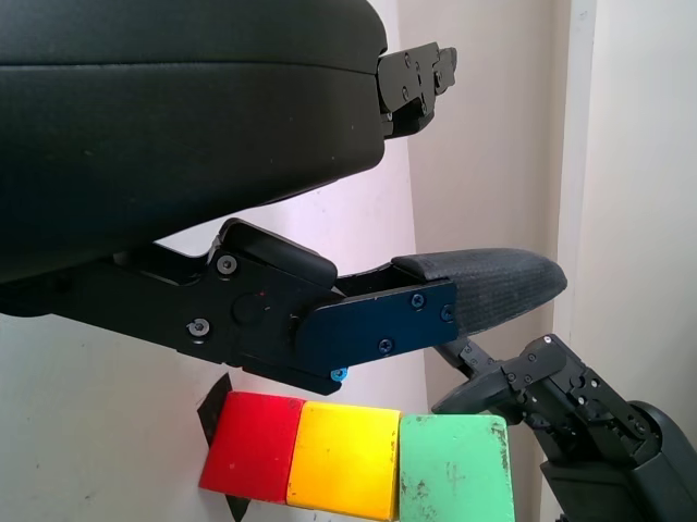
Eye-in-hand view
> Can you tell me which is farther away, point 329,216 or point 661,388?
Looks like point 661,388.
> Find which of point 93,371 and point 554,121 lies farther from the camera.
That's point 554,121.
> From where this photo was taken, how far away is point 33,394 (m)? Roughly is fine.
It's roughly 0.14 meters from the lens.
> From this vantage point, how far off is point 517,176 (m)? Roughly is fine.
I'd estimate 0.56 meters.
> What distance separates point 462,224 from the camera (m)? Roughly is fine.
Depth: 0.60 meters.
> Between point 661,388 and point 33,394, what's the distance (m)? Roughly is fine.
That's roughly 0.79 meters.
